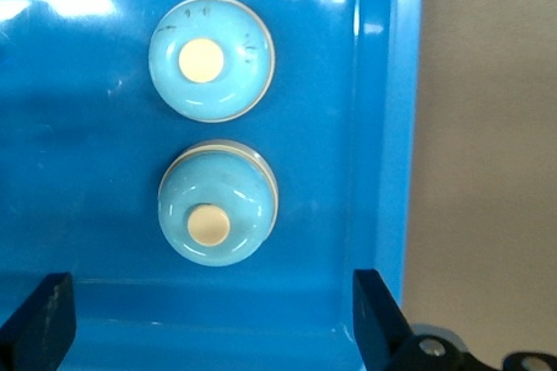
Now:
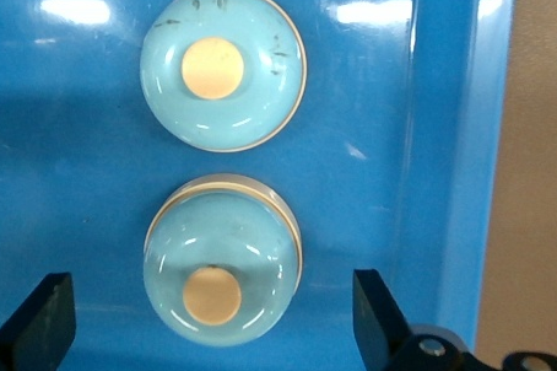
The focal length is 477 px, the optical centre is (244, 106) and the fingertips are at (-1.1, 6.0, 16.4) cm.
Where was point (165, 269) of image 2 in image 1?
[173, 210]
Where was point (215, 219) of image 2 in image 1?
[208, 171]
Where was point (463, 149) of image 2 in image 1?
[387, 113]
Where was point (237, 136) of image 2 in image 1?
[223, 109]
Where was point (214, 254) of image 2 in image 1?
[209, 196]
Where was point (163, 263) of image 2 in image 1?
[172, 205]
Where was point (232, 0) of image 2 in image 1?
[214, 9]
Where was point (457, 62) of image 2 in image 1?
[383, 49]
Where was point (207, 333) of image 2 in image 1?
[207, 255]
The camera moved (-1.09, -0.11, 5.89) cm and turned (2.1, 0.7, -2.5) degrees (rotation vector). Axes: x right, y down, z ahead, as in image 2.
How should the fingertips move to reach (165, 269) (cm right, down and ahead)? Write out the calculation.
Same point in image 1: (173, 210)
Lens distortion: small
With the camera's turn undone = (173, 210) rotated by (-2.1, -0.7, 2.5) degrees = (161, 225)
Shift in y = 225 - 269 = -44 px
Pixels from centre = 225 - 106 = 119 px
Depth = (focal length · move down - pixels from centre · move ahead) / shift = (477 · (-0.11) - 119 · 5.89) / (-44) = (-52.47 - 700.91) / (-44) = -753.38 / (-44) = 17.1 cm
Right of the camera = (x - centre x) · depth / focal length = (165 - 244) · 17.1 / 477 = -2.8 cm
Down from the camera = (y - centre y) · depth / focal length = (269 - 106) · 17.1 / 477 = 5.8 cm
From the fingertips = (right, down, depth) - fingertips = (-2.8, 5.8, 17.1) - (-1.1, 6.0, 16.4) = (-1.7, -0.2, 0.7) cm
Between the fingers? maybe
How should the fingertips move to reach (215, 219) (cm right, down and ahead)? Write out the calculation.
Same point in image 1: (208, 171)
Lens distortion: small
With the camera's turn undone = (208, 171) rotated by (-2.1, -0.7, 2.5) degrees = (199, 187)
Shift in y = 187 - 219 = -32 px
Pixels from centre = 187 - 106 = 81 px
Depth = (focal length · move down - pixels from centre · move ahead) / shift = (477 · (-0.11) - 81 · 5.89) / (-32) = (-52.47 - 477.09) / (-32) = -529.56 / (-32) = 16.5 cm
Right of the camera = (x - centre x) · depth / focal length = (215 - 244) · 16.5 / 477 = -1.0 cm
Down from the camera = (y - centre y) · depth / focal length = (219 - 106) · 16.5 / 477 = 3.9 cm
From the fingertips = (right, down, depth) - fingertips = (-1.0, 3.9, 16.5) - (-1.1, 6.0, 16.4) = (0.1, -2.1, 0.1) cm
Between the fingers? no
